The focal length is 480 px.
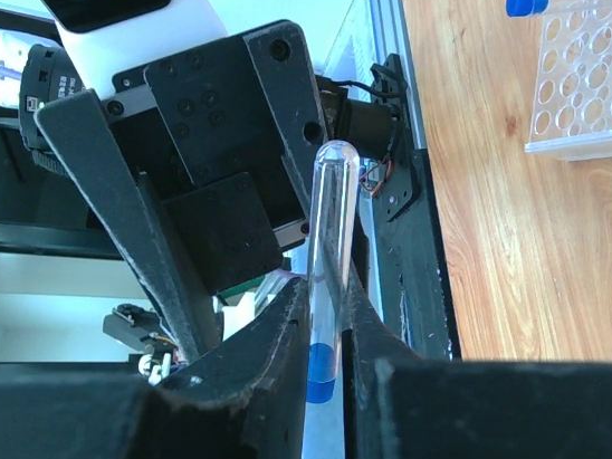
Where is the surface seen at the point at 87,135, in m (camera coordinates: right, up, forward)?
(-0.075, 0.032, 0.171)

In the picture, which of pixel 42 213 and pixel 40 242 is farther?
pixel 42 213

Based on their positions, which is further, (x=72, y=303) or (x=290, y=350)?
(x=72, y=303)

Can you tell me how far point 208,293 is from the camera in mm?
197

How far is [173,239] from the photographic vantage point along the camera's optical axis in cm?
18.1

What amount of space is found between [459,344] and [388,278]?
5.79 inches

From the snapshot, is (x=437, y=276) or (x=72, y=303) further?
(x=72, y=303)

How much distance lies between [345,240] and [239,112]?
0.079 metres

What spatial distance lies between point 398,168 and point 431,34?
145mm

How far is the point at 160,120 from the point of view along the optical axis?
0.613 feet

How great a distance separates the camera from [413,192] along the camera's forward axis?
1.592 ft

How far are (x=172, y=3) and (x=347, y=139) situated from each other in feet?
1.161

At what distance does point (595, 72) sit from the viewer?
24.4 centimetres

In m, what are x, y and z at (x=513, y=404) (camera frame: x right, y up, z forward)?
(0.014, -0.012, 0.031)

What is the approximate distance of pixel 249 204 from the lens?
197 mm

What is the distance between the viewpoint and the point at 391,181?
0.536 m

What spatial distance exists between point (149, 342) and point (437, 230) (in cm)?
73.9

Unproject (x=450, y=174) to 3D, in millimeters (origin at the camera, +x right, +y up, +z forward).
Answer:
(134, 51, 434)

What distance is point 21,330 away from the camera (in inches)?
170.49

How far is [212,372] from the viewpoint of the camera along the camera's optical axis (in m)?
0.079

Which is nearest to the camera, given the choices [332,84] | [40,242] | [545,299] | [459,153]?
[545,299]

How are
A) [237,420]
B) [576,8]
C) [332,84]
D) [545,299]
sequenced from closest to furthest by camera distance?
[237,420]
[576,8]
[545,299]
[332,84]

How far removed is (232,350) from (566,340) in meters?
0.266
